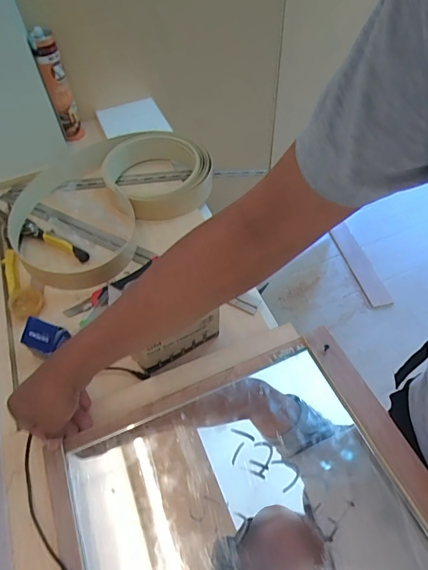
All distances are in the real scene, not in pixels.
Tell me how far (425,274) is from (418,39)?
5.108 feet

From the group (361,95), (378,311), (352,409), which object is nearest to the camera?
(361,95)

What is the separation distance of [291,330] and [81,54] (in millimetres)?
689

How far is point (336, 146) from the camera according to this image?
257 mm

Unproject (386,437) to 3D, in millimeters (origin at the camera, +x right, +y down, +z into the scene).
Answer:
(204, 180, 464)

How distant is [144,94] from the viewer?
38.69 inches

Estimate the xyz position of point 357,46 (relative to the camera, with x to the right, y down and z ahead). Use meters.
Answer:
(0.090, -0.151, 0.248)

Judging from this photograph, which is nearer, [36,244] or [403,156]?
[403,156]

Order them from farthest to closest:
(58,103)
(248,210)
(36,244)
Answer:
(58,103) → (36,244) → (248,210)

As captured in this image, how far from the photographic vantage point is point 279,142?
1.07m

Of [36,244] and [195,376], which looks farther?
[36,244]

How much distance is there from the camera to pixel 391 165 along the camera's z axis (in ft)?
0.82

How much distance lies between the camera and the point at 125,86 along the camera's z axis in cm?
95.3

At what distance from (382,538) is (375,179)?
0.38 meters

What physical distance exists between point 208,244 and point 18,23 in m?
0.67

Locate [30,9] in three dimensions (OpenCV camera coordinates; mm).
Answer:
(-313, -471, 670)

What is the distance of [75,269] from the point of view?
696mm

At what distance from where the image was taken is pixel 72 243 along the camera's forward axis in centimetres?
69.9

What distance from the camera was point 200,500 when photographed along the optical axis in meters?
0.43

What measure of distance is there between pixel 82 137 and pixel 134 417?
0.69m

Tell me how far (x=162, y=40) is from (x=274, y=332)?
1.430 feet

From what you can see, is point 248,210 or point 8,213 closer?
point 248,210

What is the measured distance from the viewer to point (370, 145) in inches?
9.61
